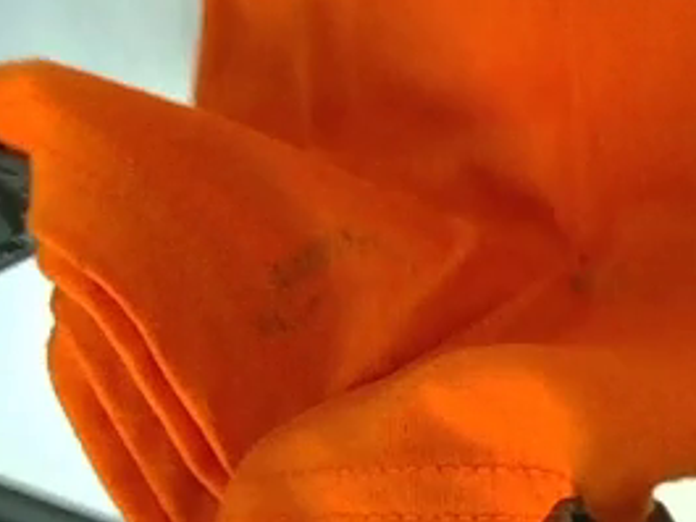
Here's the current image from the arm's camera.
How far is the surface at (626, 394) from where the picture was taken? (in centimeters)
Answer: 13.4 cm
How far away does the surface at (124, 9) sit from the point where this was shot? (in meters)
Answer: 0.327 m
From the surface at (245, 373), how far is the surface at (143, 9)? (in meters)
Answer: 0.158 m
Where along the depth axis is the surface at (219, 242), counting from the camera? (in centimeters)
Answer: 19.9 cm
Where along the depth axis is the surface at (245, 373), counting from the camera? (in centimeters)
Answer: 19.1 cm
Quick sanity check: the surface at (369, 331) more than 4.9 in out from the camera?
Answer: yes
